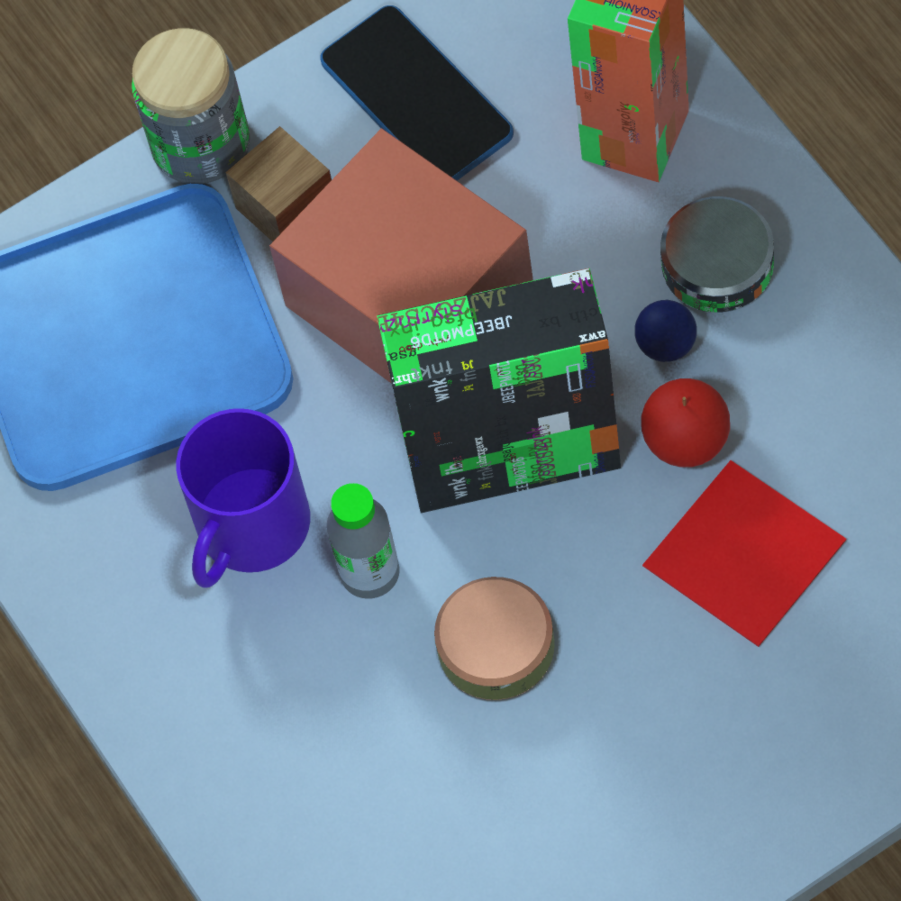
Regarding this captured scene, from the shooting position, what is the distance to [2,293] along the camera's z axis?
2845 millimetres

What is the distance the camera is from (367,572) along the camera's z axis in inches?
105.09

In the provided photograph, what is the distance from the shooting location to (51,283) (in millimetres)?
2845

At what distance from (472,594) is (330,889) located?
23.6 centimetres

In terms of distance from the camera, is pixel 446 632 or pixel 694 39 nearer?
pixel 446 632

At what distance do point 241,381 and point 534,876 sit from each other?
45.3 cm

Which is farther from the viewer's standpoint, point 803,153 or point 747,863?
point 803,153

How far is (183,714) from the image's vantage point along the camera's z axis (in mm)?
2684

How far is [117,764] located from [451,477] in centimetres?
31.8

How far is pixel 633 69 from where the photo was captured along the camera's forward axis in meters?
2.70

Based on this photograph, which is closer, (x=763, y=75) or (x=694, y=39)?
(x=694, y=39)

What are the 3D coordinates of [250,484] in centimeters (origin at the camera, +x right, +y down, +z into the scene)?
(-14.9, 2.5, 275.6)

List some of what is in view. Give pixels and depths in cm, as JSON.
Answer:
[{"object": "mug", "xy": [241, 494], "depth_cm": 275.3}, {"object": "tile", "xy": [744, 552], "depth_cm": 269.9}]

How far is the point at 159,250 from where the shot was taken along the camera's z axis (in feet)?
9.35

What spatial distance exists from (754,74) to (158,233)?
122.9 cm

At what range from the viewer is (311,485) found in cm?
275.5

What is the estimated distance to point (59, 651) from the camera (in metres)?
2.71

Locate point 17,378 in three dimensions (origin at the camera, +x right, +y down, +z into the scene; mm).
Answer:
(-328, -54, 2812)
